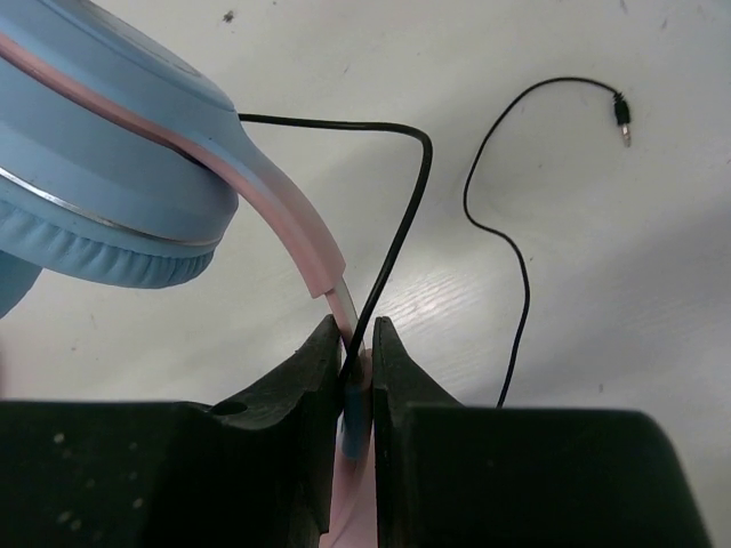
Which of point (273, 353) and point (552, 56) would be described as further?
point (273, 353)

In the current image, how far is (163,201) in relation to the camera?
10.7 centimetres

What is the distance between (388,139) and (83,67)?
0.269 metres

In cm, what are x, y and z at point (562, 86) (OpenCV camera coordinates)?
(12.8, -12.6, 30.4)

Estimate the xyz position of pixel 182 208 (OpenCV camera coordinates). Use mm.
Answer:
(-48, -16, 111)

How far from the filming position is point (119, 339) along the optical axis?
1.433 feet

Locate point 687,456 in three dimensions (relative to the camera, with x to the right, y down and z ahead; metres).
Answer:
(0.196, 0.116, 0.278)

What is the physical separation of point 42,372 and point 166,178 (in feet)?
1.618

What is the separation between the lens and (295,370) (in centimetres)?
9.7

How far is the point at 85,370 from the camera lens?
45.2 cm

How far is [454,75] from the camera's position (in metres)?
0.329

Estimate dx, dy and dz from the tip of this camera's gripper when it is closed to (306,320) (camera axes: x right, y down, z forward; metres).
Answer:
(-0.051, 0.021, 0.219)

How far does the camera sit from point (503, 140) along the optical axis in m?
0.317

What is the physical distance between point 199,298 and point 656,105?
1.260ft

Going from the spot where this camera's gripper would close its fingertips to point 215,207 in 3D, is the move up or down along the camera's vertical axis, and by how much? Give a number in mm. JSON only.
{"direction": "up", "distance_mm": 36}

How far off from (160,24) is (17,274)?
0.362 meters

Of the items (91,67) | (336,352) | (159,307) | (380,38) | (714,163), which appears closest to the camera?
(91,67)

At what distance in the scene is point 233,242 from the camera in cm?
39.3

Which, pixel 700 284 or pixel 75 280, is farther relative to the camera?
pixel 75 280

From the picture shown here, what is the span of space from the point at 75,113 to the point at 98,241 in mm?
28

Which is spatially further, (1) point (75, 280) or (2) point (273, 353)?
(1) point (75, 280)

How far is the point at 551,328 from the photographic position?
0.306 m

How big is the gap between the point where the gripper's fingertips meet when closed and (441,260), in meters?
0.192

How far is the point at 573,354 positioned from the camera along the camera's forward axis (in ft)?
0.986

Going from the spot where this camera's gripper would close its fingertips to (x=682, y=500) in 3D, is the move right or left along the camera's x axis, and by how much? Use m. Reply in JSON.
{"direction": "right", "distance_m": 0.026}

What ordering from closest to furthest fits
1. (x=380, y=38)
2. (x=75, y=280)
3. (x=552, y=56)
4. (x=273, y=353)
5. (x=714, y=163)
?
(x=714, y=163)
(x=552, y=56)
(x=380, y=38)
(x=273, y=353)
(x=75, y=280)

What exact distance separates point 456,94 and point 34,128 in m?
0.290
